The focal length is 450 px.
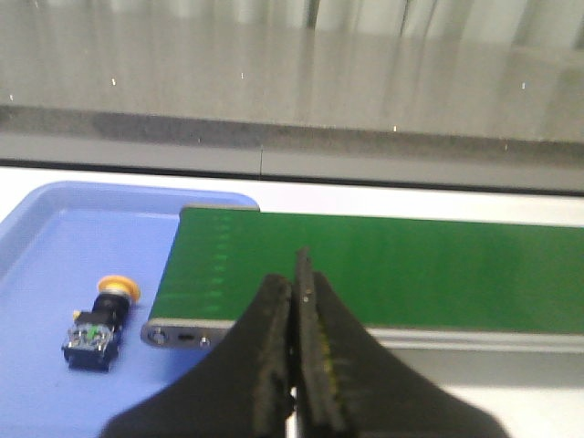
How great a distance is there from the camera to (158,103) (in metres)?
0.60

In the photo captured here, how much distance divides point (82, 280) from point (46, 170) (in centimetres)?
23.6

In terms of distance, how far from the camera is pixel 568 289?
386 millimetres

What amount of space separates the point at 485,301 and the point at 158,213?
0.36 meters

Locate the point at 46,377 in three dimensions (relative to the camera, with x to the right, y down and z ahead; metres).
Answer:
(-0.190, 0.137, 0.347)

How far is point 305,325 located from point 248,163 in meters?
0.54

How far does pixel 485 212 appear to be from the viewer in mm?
605

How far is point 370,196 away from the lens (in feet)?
2.02

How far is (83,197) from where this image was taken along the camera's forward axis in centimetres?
52.1

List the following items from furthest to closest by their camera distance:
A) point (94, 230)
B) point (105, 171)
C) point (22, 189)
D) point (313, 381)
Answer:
point (105, 171)
point (22, 189)
point (94, 230)
point (313, 381)

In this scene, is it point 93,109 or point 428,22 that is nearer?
point 93,109

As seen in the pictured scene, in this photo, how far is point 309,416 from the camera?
7.0cm

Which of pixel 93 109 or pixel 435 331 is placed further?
pixel 93 109

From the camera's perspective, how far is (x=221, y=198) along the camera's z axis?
52.9 cm

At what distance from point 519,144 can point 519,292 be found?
30.6cm

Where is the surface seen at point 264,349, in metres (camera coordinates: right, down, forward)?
(-0.005, 0.027, 0.080)

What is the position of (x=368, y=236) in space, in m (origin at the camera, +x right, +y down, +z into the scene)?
(0.073, 0.037, 0.430)

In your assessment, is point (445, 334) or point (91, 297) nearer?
point (445, 334)

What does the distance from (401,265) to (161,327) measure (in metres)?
0.21

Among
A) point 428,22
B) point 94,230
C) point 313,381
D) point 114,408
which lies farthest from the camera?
point 428,22

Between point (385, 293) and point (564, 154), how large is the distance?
0.42 m

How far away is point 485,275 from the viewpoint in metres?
0.40

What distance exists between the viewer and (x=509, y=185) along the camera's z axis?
0.66 meters
